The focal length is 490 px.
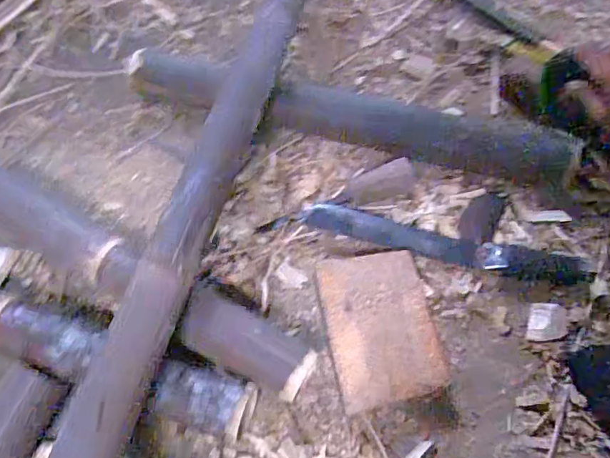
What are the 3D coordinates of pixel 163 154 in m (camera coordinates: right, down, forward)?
(-0.197, -0.104, 0.685)

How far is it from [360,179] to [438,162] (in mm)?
111

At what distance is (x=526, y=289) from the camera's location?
58.3cm

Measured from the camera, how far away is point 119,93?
0.736 metres

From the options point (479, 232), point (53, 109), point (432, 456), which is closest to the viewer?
point (432, 456)

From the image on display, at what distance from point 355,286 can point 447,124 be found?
11.90 inches

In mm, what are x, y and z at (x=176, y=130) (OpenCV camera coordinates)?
(-181, -139, 698)

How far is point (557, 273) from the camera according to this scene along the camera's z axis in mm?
586

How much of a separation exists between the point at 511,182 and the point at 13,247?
636mm

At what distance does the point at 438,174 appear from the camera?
662mm

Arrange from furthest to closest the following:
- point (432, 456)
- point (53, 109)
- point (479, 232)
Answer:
point (53, 109) > point (479, 232) > point (432, 456)

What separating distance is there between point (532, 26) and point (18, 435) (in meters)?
0.878

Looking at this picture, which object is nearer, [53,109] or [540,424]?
[540,424]

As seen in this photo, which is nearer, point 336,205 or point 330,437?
point 330,437

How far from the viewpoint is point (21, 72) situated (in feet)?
2.471

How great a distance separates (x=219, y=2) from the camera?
85.9 cm

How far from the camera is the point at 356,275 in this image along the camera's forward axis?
1.851 ft

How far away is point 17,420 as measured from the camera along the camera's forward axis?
0.495 m

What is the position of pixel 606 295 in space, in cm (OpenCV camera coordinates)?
(35.4, 7.8, 58.3)

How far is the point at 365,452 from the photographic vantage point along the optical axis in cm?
50.9

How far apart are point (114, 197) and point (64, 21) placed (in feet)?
1.130

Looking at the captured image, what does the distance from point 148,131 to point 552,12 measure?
660 mm

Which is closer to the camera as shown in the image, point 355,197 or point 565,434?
point 565,434
